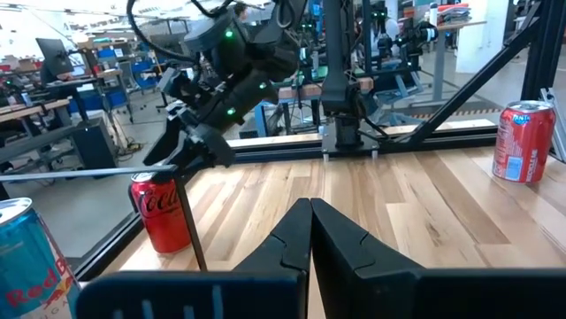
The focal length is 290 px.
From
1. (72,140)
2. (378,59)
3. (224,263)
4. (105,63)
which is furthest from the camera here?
(105,63)

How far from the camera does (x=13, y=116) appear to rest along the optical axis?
2803 mm

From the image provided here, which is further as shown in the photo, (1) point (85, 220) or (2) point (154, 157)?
(1) point (85, 220)

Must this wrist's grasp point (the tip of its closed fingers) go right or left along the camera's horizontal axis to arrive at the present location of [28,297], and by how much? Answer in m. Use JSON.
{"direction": "left", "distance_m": 0.193}

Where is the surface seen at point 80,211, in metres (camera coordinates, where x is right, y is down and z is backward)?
(-1.858, 0.448, -2.585)

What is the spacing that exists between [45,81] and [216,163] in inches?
166.10

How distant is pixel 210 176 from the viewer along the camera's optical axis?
664 millimetres

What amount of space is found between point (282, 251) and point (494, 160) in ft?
1.798

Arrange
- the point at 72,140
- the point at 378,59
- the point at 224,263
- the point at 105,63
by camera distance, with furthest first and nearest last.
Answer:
the point at 105,63 > the point at 72,140 > the point at 378,59 > the point at 224,263

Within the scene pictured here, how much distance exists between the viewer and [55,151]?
352.9 centimetres

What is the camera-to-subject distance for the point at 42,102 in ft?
10.536

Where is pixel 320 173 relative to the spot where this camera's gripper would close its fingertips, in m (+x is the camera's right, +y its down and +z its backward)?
(0.065, 0.004, -0.493)

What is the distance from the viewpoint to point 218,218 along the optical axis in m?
0.497

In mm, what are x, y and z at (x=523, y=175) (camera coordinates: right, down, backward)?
(376, 22, -445)

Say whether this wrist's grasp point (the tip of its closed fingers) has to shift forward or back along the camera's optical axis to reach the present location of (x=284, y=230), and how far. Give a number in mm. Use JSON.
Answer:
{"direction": "back", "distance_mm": 33}

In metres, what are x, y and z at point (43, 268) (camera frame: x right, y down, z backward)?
(-0.178, 0.078, -0.209)

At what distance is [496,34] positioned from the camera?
3.516 m

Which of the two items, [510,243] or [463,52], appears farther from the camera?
[463,52]

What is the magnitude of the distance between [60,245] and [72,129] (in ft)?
5.292

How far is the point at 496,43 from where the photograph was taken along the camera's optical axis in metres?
3.554

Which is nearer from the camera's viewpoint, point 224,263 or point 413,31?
point 224,263

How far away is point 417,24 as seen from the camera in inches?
60.24

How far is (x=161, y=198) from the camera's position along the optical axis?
0.388m

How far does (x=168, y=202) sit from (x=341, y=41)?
0.433 m

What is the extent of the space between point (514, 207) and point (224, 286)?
50.7 centimetres

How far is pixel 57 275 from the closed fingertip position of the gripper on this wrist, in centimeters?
22.5

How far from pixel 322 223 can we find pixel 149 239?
1.353 ft
